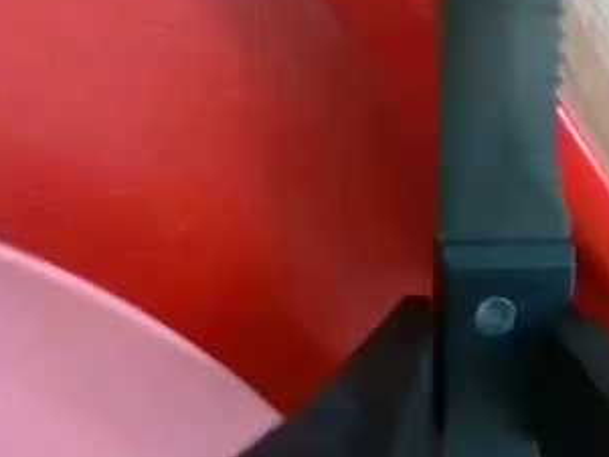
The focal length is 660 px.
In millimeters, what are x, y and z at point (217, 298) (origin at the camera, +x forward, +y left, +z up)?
(134, 16, -14)

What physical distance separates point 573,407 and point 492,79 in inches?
1.73

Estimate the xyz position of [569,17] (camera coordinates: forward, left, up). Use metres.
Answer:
(0.105, -0.045, 0.036)

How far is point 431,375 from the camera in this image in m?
0.089

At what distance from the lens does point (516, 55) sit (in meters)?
0.086

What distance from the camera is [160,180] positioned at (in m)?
0.127

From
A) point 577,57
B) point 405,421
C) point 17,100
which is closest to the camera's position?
point 405,421

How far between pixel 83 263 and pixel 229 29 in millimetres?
55

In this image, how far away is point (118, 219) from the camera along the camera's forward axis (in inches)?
5.19

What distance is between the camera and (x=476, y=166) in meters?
0.088

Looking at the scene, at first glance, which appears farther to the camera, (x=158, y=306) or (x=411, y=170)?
(x=158, y=306)

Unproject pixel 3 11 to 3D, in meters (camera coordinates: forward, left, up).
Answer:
(0.122, 0.051, 0.038)

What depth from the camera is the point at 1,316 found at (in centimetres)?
13.3

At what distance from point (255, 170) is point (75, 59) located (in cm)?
3.7

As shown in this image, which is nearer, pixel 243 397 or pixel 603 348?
pixel 603 348

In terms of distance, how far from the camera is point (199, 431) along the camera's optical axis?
0.130m

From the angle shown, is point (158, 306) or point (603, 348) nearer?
point (603, 348)

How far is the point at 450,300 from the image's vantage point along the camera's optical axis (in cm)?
8.8

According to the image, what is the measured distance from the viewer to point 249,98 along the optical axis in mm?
118

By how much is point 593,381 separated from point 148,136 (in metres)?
0.088

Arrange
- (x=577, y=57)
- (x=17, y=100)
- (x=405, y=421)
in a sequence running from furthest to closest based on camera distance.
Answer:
(x=17, y=100) > (x=577, y=57) > (x=405, y=421)

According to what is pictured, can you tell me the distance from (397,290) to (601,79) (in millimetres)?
54
